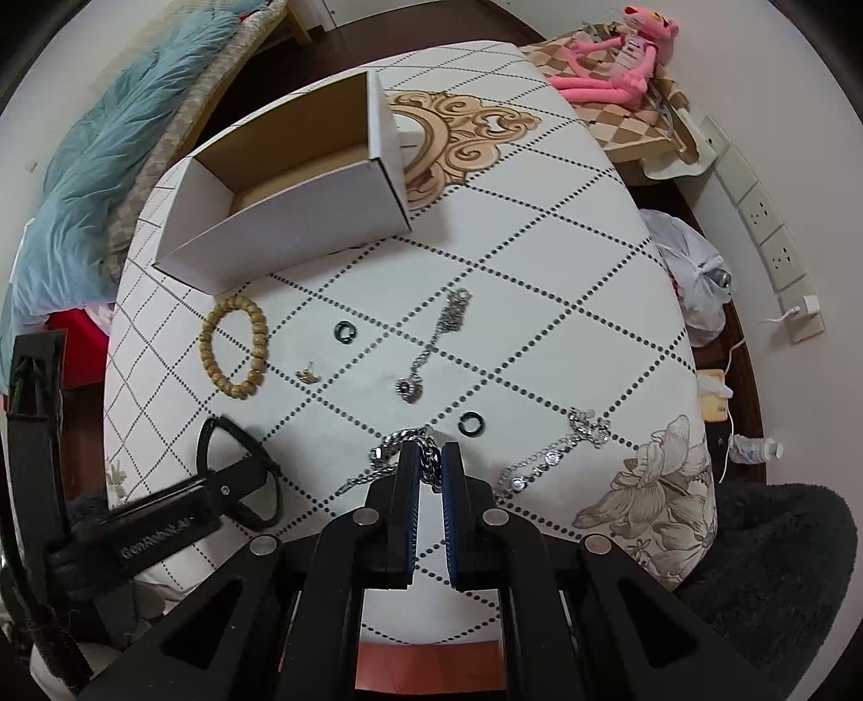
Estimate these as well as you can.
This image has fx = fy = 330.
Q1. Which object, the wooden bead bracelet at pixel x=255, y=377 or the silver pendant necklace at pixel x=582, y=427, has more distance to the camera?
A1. The wooden bead bracelet.

